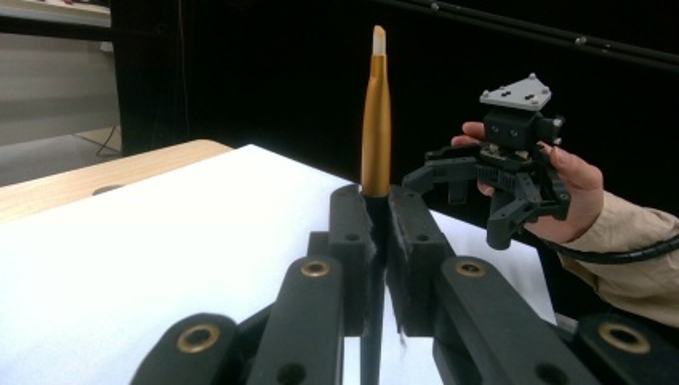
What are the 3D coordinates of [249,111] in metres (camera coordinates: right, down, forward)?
(-0.361, -0.324, 1.398)

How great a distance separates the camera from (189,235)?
35.4cm

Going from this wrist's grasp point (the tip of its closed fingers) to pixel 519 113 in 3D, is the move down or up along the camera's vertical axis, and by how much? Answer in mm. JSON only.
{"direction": "up", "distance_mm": 76}

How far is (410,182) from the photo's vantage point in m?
0.32

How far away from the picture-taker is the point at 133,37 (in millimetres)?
1118

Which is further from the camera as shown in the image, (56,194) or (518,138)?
(56,194)

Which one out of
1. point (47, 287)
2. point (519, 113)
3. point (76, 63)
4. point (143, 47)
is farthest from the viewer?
point (76, 63)

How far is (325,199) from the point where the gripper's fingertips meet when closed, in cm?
39.0

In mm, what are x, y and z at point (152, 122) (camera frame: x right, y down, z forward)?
(-711, -265, 1319)

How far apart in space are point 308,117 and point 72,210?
3.299 ft

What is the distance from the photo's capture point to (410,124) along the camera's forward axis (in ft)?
3.78

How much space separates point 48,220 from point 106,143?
174.6cm

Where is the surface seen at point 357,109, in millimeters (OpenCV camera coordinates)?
(68, -285, 1207)

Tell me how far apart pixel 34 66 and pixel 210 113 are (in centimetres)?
61.8

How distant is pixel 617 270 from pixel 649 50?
835mm

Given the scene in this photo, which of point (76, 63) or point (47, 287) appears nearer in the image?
point (47, 287)

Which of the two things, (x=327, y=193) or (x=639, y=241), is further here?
(x=327, y=193)

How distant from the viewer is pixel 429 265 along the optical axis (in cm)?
7.4

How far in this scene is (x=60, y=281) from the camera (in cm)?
26.4

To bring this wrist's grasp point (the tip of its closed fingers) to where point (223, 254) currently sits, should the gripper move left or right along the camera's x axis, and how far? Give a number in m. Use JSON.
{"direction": "left", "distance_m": 0.124}

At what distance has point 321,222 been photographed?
44.2 cm

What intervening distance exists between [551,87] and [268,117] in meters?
0.96

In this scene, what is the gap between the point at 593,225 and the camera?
331mm

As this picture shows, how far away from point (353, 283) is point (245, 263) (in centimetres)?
28.1

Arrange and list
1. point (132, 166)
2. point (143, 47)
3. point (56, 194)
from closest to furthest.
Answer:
point (56, 194) < point (132, 166) < point (143, 47)

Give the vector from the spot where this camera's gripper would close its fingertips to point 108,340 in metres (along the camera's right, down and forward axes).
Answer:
(-0.166, 0.094, 0.119)

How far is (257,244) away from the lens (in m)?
0.37
